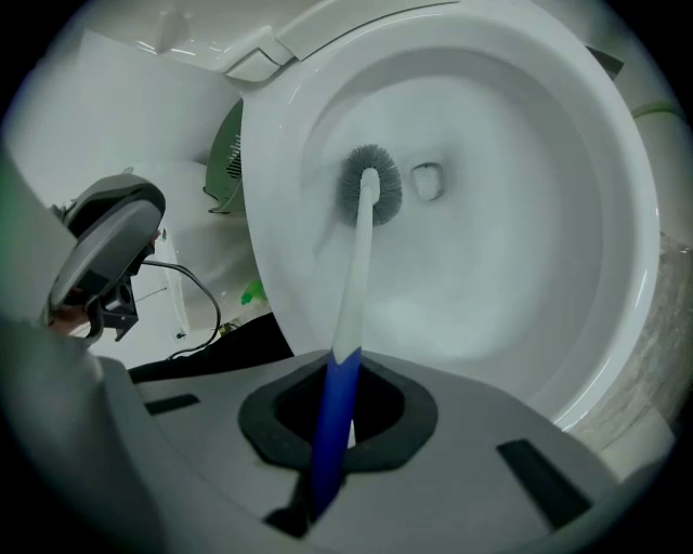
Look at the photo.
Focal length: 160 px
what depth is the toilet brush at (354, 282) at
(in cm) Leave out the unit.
11.0
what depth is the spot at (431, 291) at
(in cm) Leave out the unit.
22.5
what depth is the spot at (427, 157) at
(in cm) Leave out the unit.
25.4
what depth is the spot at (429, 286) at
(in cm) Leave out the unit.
22.8
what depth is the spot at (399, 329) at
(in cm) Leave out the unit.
21.4
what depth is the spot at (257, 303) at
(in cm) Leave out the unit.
52.8
